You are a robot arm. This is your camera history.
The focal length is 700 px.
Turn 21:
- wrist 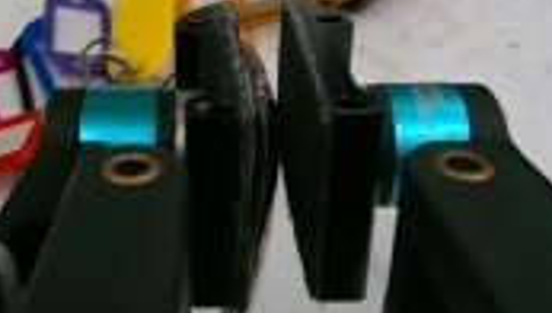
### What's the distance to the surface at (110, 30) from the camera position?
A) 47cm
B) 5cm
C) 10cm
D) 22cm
D)

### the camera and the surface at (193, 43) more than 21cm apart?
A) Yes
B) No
B)

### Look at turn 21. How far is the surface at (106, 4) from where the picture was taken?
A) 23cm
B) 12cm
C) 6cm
A)

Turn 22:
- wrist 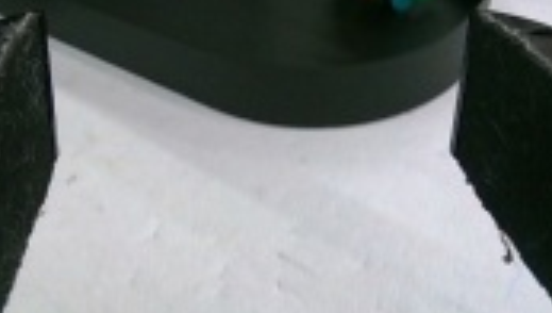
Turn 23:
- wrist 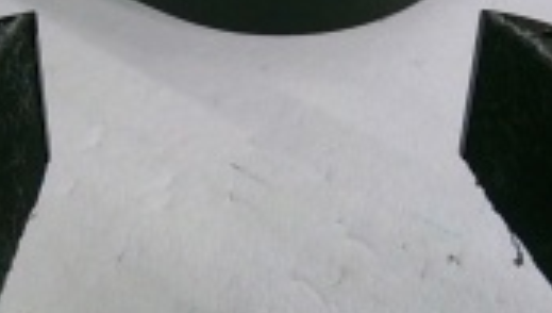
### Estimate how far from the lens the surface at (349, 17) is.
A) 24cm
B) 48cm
A)

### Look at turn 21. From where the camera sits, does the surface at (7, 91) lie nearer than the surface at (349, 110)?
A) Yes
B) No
B)

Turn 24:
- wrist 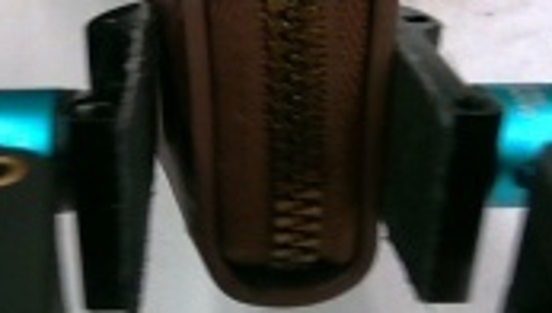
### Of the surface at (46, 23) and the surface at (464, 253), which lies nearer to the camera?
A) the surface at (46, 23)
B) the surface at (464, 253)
B)

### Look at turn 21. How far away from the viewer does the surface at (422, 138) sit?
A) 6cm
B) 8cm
B)

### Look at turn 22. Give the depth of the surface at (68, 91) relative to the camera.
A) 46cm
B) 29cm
B)

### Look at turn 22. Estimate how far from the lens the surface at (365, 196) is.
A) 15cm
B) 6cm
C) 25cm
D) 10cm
C)

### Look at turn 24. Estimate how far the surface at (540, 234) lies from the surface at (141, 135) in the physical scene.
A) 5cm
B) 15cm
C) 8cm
A)

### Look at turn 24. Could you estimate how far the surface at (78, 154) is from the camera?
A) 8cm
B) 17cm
A)

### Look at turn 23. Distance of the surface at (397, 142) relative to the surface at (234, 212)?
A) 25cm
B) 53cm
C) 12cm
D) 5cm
D)

